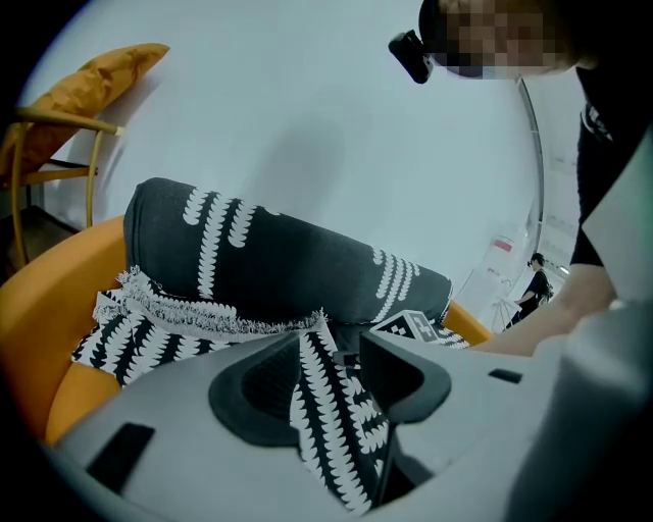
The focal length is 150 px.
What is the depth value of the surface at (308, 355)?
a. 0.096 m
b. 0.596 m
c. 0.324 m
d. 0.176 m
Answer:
c.
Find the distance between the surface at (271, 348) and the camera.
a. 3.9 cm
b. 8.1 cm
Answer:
b.
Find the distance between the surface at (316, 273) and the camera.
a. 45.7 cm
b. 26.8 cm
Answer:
a.
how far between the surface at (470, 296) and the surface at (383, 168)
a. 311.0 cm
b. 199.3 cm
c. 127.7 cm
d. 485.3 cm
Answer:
c.
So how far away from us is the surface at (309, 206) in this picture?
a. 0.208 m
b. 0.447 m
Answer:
b.
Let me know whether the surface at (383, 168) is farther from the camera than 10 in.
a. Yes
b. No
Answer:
a.
